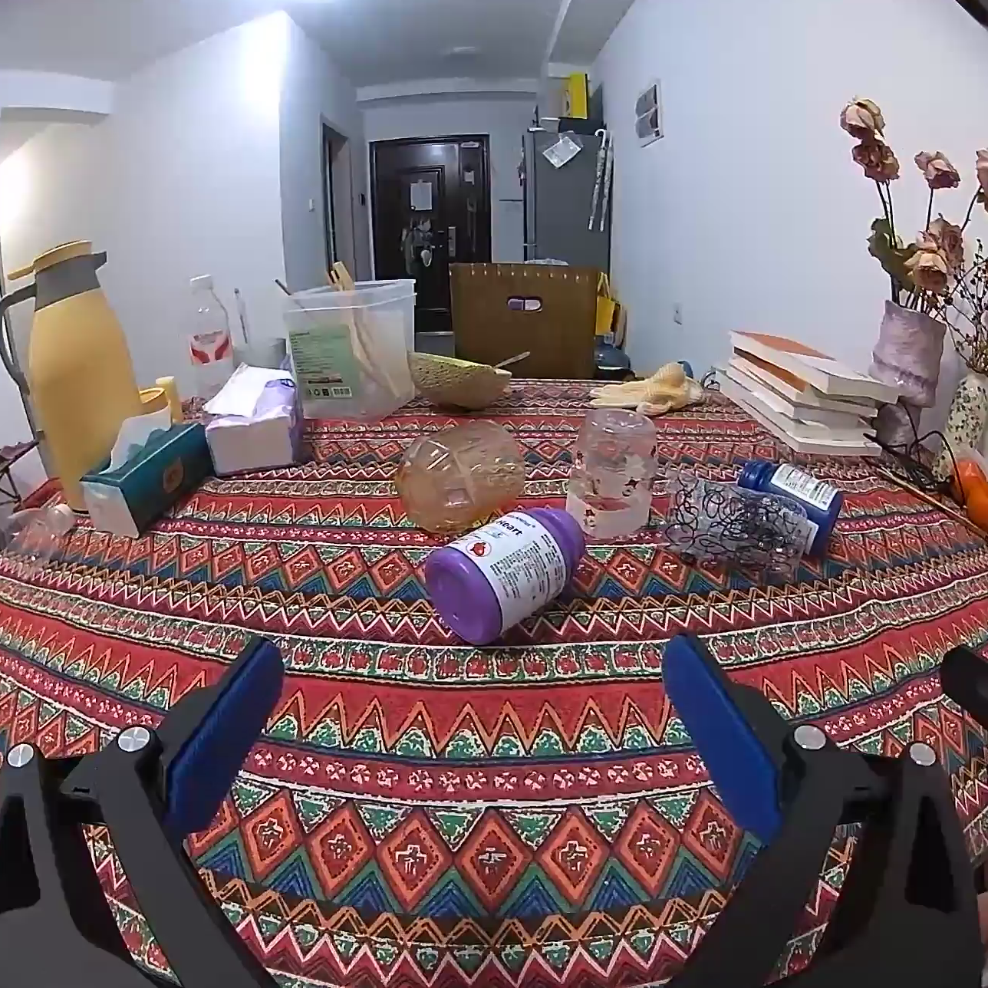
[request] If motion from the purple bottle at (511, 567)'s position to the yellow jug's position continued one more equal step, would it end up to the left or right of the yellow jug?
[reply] Left
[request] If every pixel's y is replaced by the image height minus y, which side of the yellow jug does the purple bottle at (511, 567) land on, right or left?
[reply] Right
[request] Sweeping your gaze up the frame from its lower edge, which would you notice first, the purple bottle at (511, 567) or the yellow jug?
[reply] The purple bottle
